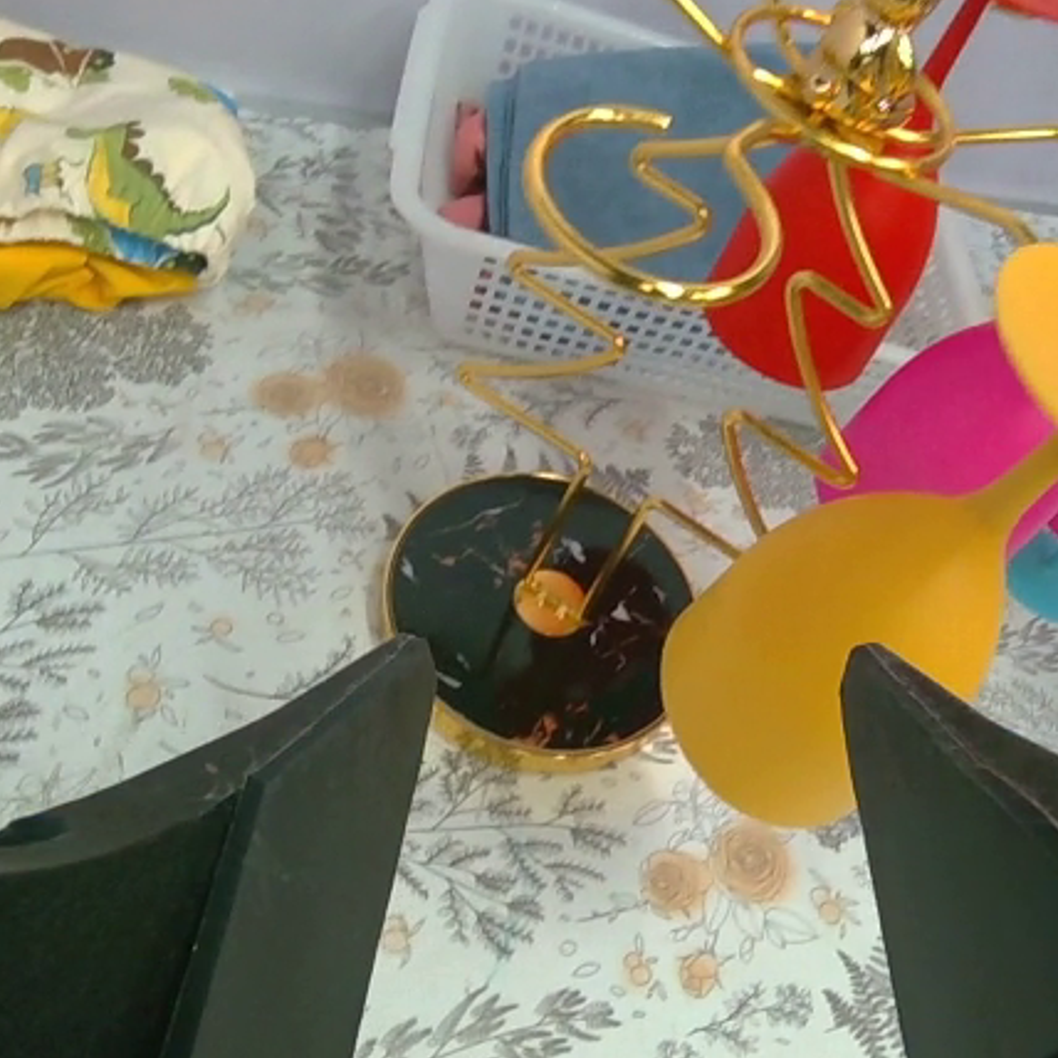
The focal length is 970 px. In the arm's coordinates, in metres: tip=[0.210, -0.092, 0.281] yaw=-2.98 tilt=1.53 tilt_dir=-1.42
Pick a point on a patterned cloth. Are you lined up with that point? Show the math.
Patterned cloth: at (129, 512)
Where the gripper would land if lowered vertically: (389, 1011)
Offset right in the picture: about -0.147 m
Offset up in the picture: about 0.194 m
Picture right, in the arm's axes = (cos(yaw), sin(yaw)) = (cos(-2.98), sin(-2.98)) = (-0.987, -0.161)
Picture up, in the arm's axes = (-sin(yaw), cos(yaw)) = (0.161, -0.987)
Move = offset right * picture right + offset up * picture up = -0.147 * (-0.987, -0.161) + 0.194 * (0.161, -0.987) = (0.176, -0.168) m
Target = tip + move = (0.210, -0.092) + (0.176, -0.168) = (0.386, -0.260) m
Length of the move = sqrt(0.176^2 + (-0.168)^2) = 0.243 m
Lined up (within 0.02 m)? 0.243 >= 0.02, so no
